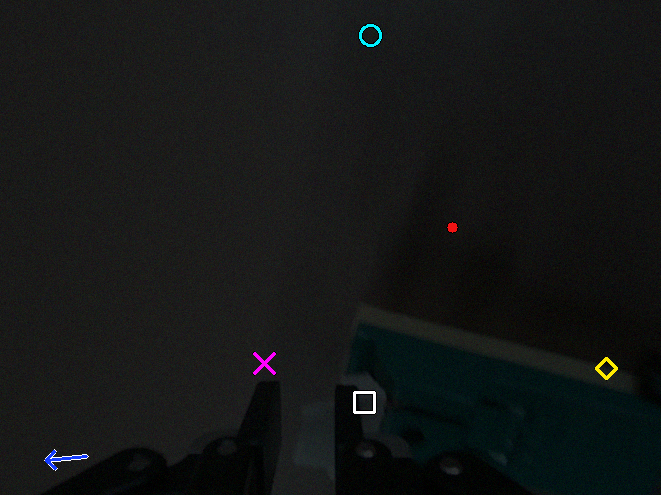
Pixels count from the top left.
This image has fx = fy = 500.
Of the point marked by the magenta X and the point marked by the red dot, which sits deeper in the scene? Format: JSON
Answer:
{"value": "point marked by the magenta X"}
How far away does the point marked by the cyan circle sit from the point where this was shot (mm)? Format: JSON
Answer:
{"value_mm": 175}
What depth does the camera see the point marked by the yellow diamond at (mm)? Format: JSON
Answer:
{"value_mm": 192}
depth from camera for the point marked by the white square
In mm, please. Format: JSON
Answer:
{"value_mm": 168}
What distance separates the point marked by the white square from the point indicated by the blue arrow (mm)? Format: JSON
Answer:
{"value_mm": 208}
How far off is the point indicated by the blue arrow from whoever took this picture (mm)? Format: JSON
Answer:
{"value_mm": 272}
